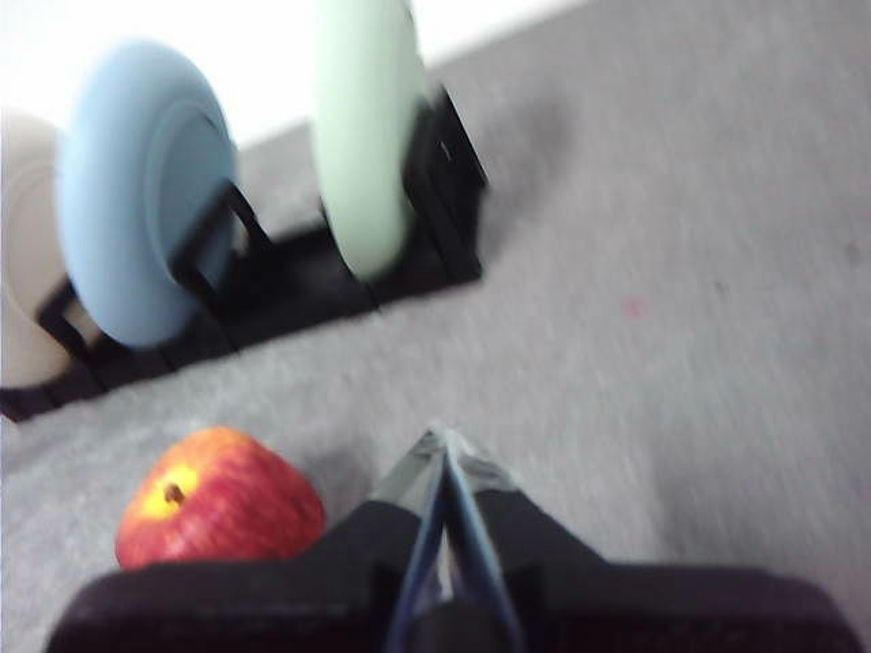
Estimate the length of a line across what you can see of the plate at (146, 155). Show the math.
Actual size ≈ 17.1 cm
Edges: (101, 326), (179, 54)
Size in pixels = √((179 - 101)² + (326 - 54)²) = 283 px
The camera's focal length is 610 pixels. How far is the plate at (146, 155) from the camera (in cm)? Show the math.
Depth = focal length · actual size / size in pixels = 610 · 17.1 / 283 = 36.9 cm
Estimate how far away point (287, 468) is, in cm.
25.2
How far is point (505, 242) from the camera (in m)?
0.37
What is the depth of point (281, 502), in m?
0.23
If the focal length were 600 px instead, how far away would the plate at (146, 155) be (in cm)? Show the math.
Depth = focal length · actual size / size in pixels = 600 · 17.1 / 283 = 36.3 cm
